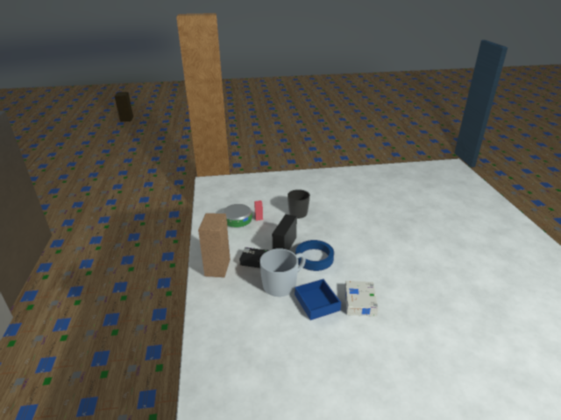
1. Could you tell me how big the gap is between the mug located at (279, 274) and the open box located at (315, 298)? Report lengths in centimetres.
About 0.7 cm
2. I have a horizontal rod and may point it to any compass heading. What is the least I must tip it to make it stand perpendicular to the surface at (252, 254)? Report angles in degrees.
About 90 deg
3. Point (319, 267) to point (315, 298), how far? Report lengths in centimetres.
About 10.2 cm
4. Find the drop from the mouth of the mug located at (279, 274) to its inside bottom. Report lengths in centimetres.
About 7.3 cm
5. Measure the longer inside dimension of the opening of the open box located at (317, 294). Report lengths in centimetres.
About 7.7 cm
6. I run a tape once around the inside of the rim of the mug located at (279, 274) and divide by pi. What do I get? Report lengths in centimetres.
About 8.1 cm
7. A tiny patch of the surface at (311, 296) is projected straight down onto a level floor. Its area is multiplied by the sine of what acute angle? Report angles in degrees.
About 89 deg
